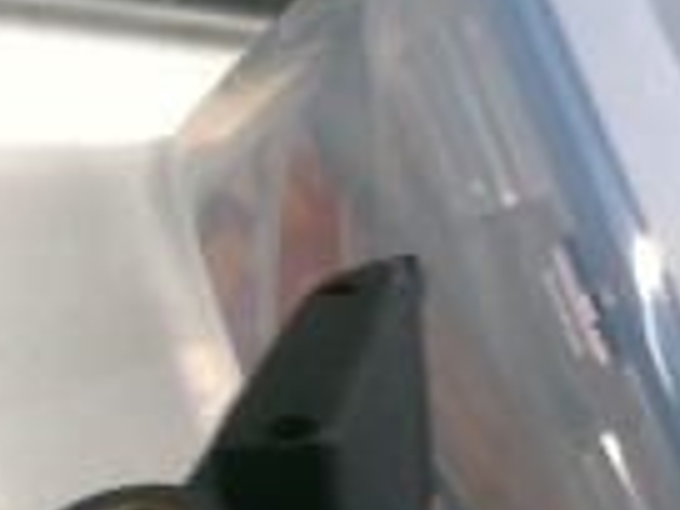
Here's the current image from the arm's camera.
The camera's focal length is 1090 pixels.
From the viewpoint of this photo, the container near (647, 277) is 16 cm away.
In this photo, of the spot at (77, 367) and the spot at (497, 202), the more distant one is the spot at (77, 367).
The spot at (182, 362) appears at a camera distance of 38 cm.
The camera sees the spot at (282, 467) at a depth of 8 cm.
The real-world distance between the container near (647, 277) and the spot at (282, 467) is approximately 9 cm.
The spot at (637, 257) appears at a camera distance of 16 cm.
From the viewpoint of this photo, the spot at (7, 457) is 33 cm away.
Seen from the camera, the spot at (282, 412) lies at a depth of 9 cm.
